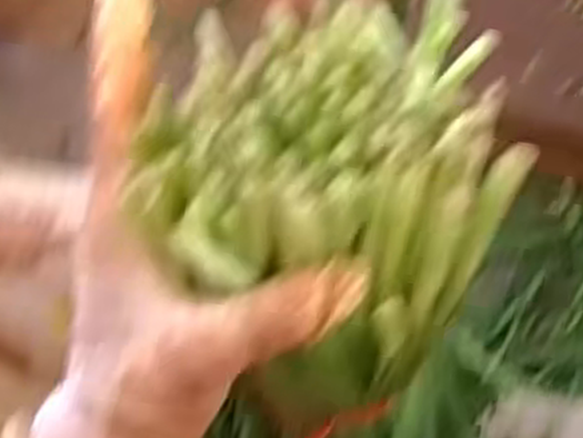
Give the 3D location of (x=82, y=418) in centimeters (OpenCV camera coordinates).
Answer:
(-6.5, 6.4, 32.6)

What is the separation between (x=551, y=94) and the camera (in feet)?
2.39

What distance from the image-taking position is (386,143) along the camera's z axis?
30.0cm

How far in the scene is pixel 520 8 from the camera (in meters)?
0.75

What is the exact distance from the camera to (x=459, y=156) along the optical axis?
0.964 feet

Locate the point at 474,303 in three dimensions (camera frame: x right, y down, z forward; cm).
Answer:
(15.9, 7.3, 84.3)

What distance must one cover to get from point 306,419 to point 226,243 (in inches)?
4.18

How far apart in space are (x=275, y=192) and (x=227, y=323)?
0.04m

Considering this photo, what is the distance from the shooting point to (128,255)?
1.042ft

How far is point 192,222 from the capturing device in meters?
0.29

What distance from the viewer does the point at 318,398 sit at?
14.14 inches

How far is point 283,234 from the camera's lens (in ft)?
0.98

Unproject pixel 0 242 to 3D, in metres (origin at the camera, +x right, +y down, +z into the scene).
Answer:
(-0.149, 0.013, 0.550)

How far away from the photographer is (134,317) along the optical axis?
1.038 ft
